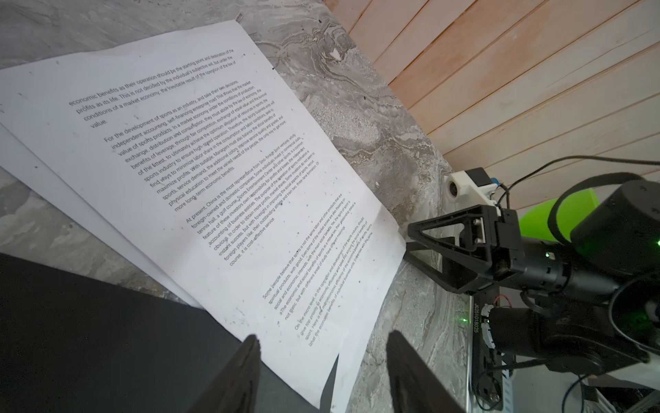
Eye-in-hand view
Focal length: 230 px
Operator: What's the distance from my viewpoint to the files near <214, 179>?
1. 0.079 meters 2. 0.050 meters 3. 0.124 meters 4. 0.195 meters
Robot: 4
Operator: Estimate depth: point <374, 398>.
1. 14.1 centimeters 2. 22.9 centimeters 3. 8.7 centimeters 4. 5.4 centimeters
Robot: 2
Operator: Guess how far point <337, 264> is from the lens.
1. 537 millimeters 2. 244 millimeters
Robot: 2
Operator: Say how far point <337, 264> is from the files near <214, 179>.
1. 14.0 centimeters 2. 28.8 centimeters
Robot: 1
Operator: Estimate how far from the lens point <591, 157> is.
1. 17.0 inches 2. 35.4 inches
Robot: 1
